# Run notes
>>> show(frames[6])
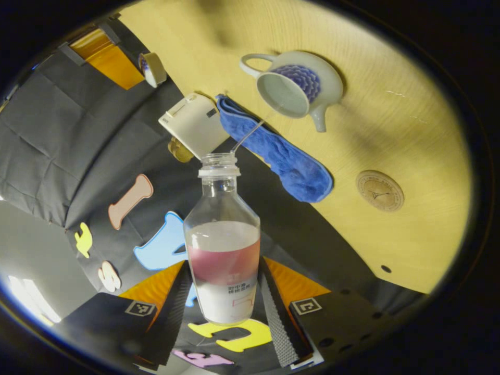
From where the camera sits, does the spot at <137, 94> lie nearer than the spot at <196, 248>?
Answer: No
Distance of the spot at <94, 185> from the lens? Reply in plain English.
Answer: It's 18.2 inches away.
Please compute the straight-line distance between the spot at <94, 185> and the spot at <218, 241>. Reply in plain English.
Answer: I'd say 28.1 inches.
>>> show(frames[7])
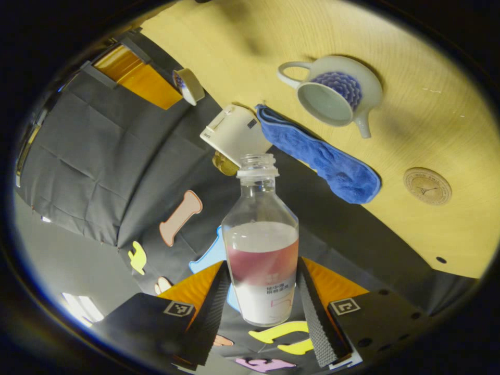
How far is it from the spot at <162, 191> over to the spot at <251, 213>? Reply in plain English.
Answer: Close to 23.9 inches.
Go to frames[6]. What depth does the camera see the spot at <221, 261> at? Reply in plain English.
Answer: Close to 4.0 inches.
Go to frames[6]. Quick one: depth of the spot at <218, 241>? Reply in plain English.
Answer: Estimated at 4.1 inches.
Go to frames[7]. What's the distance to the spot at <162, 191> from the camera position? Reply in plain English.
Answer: It's roughly 23.9 inches from the lens.
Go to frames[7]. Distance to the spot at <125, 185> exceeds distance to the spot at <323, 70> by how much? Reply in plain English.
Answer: Around 20.1 inches deeper.
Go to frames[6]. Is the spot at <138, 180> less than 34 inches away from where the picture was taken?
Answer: Yes
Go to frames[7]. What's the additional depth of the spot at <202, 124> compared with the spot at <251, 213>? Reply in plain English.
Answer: I'd say 19.2 inches.
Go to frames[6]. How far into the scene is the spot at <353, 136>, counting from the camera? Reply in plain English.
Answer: It's roughly 7.2 inches from the lens.
